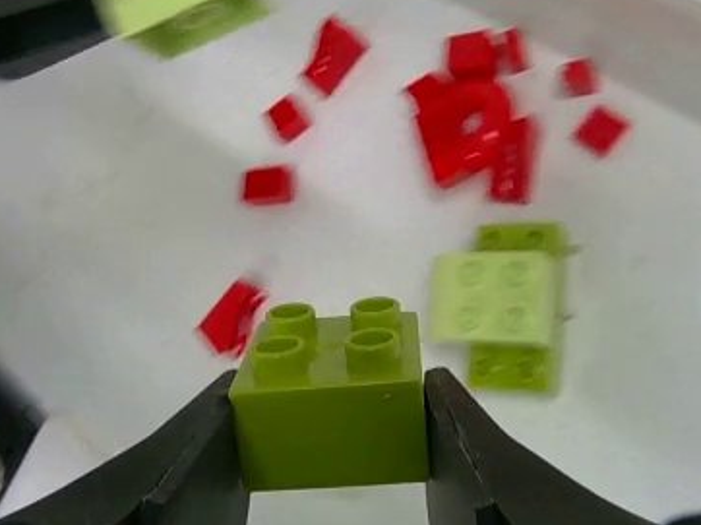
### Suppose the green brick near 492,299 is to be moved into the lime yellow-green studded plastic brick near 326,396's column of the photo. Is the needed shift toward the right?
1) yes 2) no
2

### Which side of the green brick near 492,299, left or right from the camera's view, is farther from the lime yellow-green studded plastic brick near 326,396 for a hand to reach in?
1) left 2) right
2

